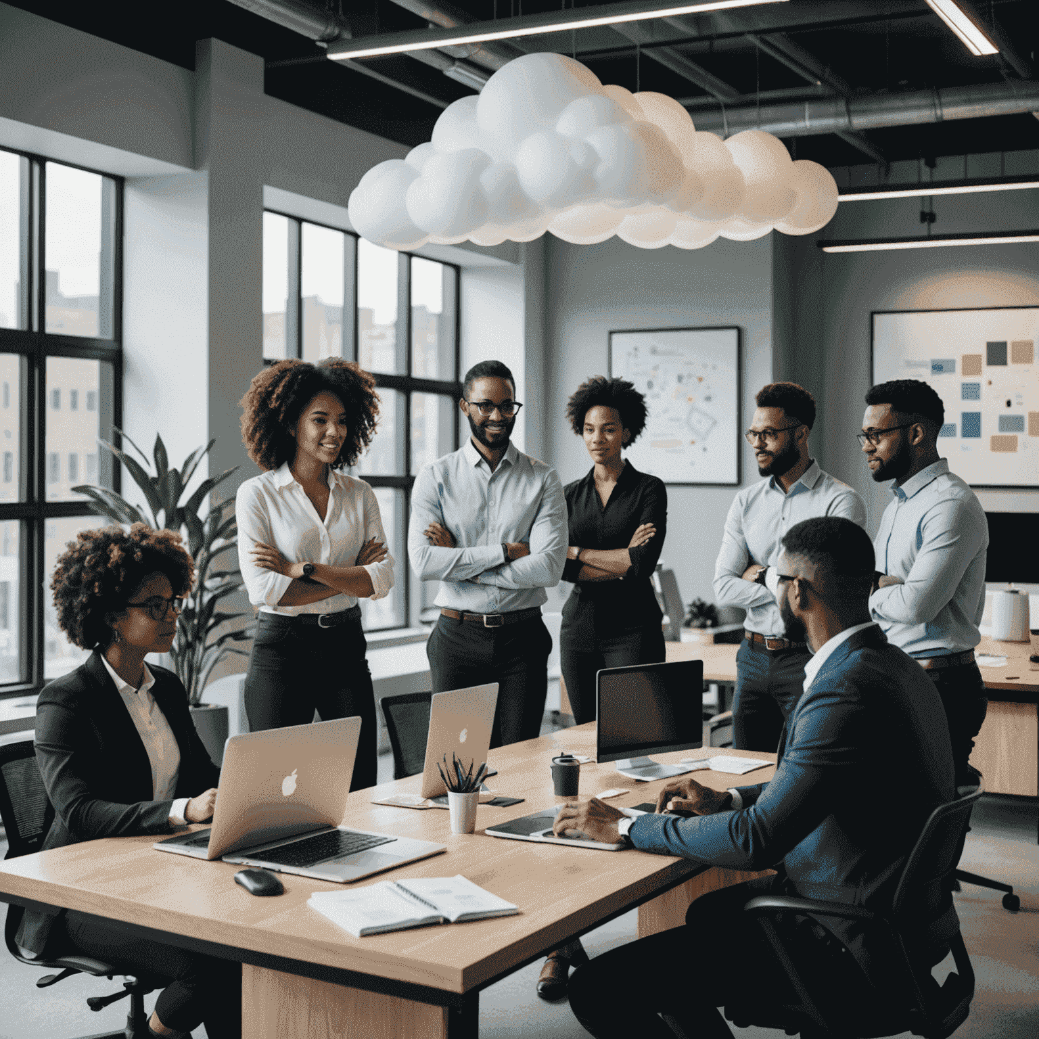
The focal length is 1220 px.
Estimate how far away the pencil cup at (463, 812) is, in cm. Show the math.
Endpoints: (463, 792), (463, 833)
True span ≈ 8.8 cm
Span in pixels = 833 − 792 = 41 px
Depth = focal length × true span ÷ span in pixels = 1220 × 8.8 ÷ 41 = 261.9 cm
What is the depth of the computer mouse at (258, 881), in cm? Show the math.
Endpoints: (234, 880), (282, 884)
True span ≈ 8.6 cm
Span in pixels = √((282 − 234)² + (884 − 880)²) = 48 px
Depth = focal length × true span ÷ span in pixels = 1220 × 8.6 ÷ 48 = 218.6 cm
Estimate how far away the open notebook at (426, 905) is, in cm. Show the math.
Endpoints: (308, 902), (518, 910)
True span ≈ 35.8 cm
Span in pixels = √((518 − 308)² + (910 − 902)²) = 210 px
Depth = focal length × true span ÷ span in pixels = 1220 × 35.8 ÷ 210 = 208.0 cm
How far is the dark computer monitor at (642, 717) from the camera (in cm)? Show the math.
Endpoints: (596, 711), (702, 711)
True span ≈ 28.2 cm
Span in pixels = 702 − 596 = 106 px
Depth = focal length × true span ÷ span in pixels = 1220 × 28.2 ÷ 106 = 324.6 cm
